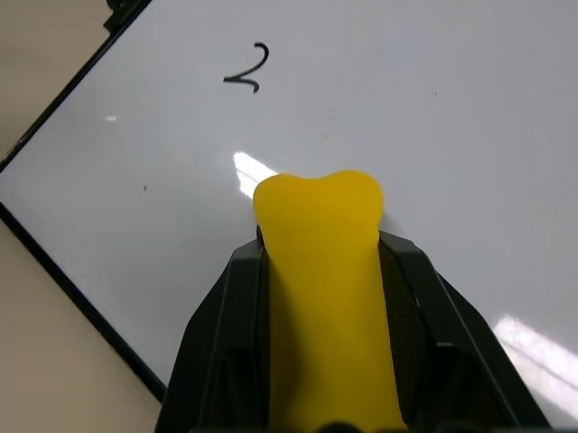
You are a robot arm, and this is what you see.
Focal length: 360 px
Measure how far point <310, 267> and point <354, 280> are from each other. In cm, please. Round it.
Somewhere around 1 cm.

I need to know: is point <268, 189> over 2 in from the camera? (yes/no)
Yes.

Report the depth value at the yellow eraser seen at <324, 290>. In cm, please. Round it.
The depth is 9 cm.

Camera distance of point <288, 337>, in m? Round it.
0.08 m or so.

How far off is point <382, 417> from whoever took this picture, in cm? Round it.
Around 8 cm.

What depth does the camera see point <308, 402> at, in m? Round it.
0.08 m, roughly.

